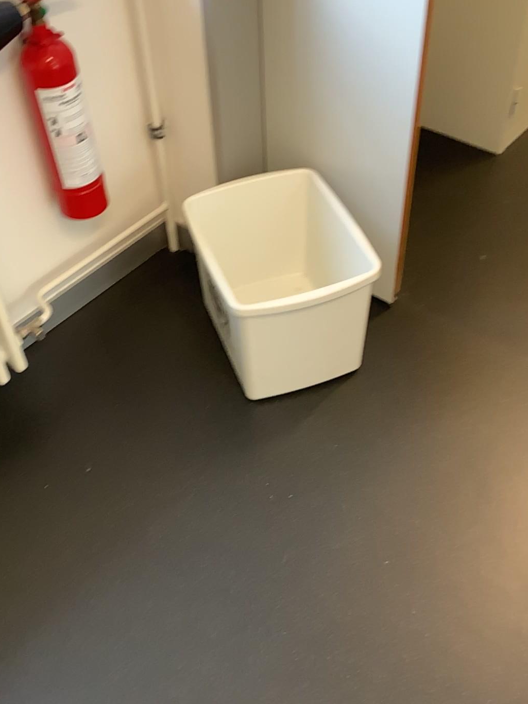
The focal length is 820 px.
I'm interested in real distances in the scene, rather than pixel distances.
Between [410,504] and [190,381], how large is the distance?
56 cm

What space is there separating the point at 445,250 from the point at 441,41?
1.97 ft

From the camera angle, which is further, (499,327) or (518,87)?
(518,87)

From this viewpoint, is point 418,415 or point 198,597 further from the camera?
point 418,415

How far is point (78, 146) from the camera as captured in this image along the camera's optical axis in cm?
166

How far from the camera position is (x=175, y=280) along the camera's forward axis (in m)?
2.12

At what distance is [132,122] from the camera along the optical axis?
6.25ft

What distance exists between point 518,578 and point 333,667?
0.38 m

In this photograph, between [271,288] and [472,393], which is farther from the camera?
[271,288]

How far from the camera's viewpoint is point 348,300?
1.71m

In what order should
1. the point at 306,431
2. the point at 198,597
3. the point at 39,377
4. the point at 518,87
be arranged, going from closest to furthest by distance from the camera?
the point at 198,597, the point at 306,431, the point at 39,377, the point at 518,87

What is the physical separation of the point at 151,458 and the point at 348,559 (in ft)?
1.50

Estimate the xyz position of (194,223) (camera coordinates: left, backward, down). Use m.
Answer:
(0.16, -1.84, -0.29)

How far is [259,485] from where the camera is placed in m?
1.68

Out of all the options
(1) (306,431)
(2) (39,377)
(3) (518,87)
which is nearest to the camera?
(1) (306,431)

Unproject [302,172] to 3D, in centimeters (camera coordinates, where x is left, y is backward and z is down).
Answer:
(-9, -190, -42)

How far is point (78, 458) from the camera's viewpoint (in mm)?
1734

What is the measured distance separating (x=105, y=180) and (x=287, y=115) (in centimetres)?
46

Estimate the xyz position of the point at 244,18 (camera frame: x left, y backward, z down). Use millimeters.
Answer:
(40, -1704, -709)

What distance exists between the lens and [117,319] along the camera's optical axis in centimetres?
202

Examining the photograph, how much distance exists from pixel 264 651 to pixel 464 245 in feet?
3.88

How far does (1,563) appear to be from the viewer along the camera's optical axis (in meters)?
1.58

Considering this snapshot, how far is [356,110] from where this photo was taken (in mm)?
1698
